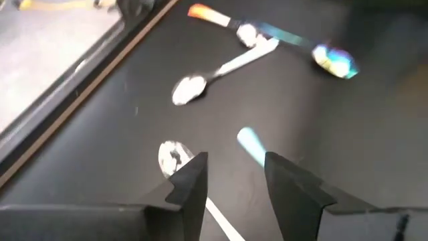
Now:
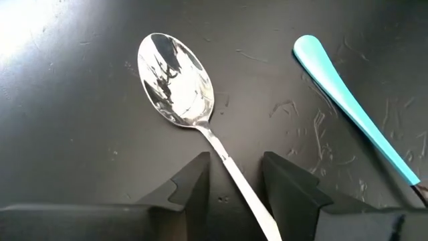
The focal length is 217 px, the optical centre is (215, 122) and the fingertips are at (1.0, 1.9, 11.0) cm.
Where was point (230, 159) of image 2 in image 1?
[216, 210]
